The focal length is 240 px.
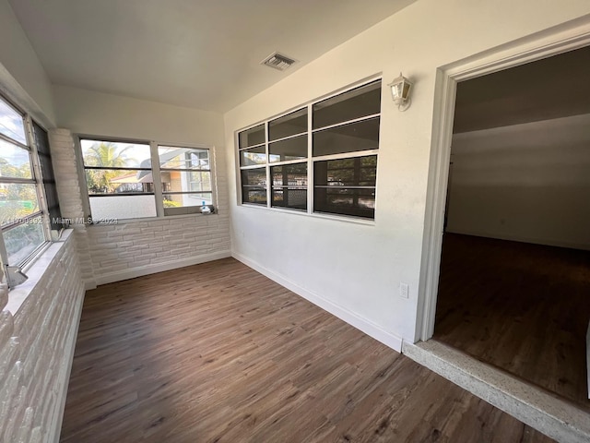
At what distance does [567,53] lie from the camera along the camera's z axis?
223 centimetres

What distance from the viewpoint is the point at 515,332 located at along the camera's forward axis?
2189 millimetres

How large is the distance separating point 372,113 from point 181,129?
10.4 ft

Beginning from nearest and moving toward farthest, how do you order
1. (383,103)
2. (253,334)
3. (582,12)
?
(582,12) < (383,103) < (253,334)

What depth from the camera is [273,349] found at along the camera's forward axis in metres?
2.13

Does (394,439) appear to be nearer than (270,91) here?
Yes

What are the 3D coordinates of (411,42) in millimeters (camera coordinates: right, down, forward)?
(847, -1295, 1755)

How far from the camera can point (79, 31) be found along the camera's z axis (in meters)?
1.96

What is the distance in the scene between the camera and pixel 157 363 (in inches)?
78.2

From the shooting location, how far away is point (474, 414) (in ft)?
4.97

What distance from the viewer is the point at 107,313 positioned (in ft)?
9.08

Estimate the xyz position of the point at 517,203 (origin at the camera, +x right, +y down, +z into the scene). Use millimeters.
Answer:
(5013, -405, 5441)

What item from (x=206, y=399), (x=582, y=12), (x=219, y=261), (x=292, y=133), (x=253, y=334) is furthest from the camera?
(x=219, y=261)

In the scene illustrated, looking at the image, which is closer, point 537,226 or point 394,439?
point 394,439

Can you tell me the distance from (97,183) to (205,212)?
1.56 metres

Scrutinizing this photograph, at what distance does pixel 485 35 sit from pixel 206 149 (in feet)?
13.0

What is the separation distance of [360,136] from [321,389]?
210 cm

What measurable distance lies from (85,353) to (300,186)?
103 inches

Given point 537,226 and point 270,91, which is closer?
point 270,91

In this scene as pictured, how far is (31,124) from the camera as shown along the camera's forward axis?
7.66 feet

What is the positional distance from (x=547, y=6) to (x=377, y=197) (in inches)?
53.6

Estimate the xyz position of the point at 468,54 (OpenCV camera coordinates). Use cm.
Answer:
(109, -105, 152)

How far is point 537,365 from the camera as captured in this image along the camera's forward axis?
5.90 feet
